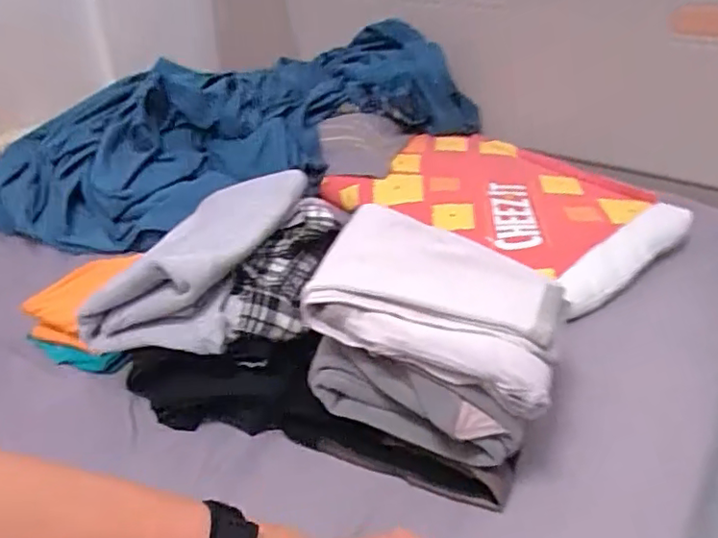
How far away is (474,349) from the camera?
1.625 feet

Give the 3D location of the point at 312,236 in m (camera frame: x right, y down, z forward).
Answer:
(-0.054, -0.038, 0.702)

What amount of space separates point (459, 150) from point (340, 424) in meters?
0.73

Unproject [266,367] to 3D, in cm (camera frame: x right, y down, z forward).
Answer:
(-9.3, 10.0, 60.6)

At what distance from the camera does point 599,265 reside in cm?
81.9

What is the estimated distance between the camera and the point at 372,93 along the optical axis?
46.69 inches

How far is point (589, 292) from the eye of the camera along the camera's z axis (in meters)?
0.80

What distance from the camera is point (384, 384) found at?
550 mm

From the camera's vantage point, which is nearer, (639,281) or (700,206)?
(639,281)

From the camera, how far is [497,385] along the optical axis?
1.564 ft

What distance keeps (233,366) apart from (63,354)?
265 mm

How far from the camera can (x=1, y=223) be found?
1.05 metres

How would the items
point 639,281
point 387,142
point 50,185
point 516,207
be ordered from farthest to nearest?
1. point 387,142
2. point 50,185
3. point 516,207
4. point 639,281

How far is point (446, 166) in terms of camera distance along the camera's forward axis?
112.6 cm

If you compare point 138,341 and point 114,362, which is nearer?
point 138,341

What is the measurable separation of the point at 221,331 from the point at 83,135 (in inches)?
27.55

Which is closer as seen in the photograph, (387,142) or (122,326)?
(122,326)

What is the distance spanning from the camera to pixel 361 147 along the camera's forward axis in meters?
1.11

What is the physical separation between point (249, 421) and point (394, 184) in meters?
0.55

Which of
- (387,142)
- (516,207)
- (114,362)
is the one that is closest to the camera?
(114,362)

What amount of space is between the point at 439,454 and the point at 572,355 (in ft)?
1.02

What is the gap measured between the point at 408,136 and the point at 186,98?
0.43 meters

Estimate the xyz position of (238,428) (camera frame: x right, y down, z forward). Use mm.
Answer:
(-129, 174, 649)
